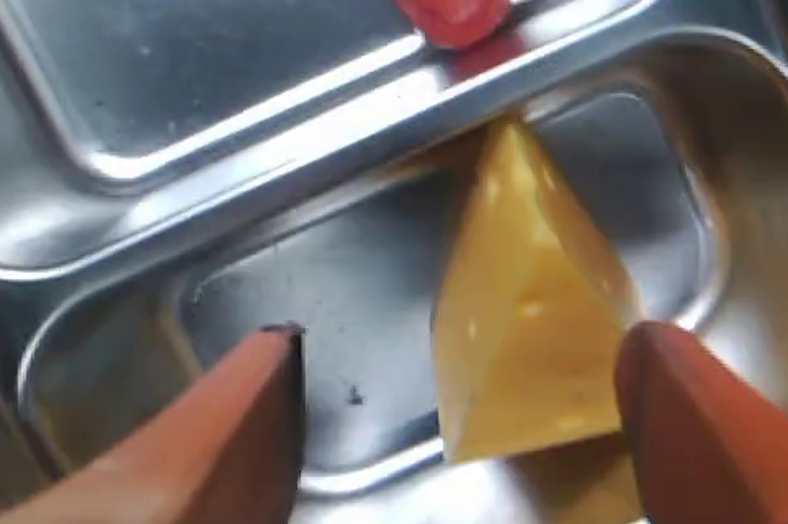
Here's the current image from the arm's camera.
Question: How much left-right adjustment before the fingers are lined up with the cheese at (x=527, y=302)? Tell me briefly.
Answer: About 0.9cm right, I think.

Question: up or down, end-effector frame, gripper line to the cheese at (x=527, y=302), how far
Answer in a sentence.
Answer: Shift 0.3cm up to line up.

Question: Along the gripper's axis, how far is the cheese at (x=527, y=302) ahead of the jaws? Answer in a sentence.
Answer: It's 1.7cm.

